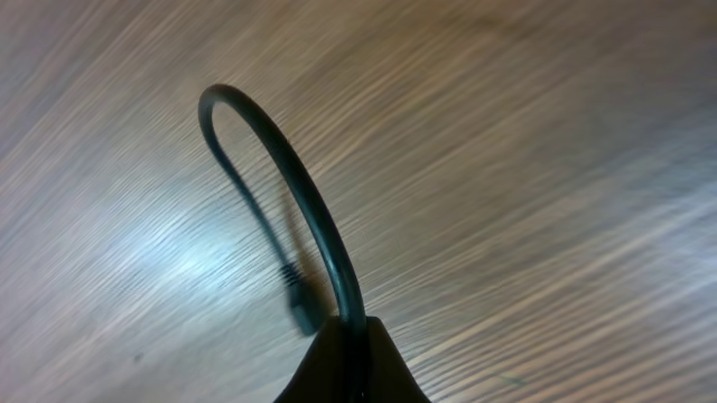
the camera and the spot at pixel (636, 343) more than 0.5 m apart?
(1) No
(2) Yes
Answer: (1) No
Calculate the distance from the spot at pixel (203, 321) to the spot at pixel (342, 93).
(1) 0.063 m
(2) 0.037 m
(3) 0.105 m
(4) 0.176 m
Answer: (4) 0.176 m
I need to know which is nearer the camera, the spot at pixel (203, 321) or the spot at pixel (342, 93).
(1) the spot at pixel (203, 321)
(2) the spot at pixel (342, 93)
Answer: (2) the spot at pixel (342, 93)
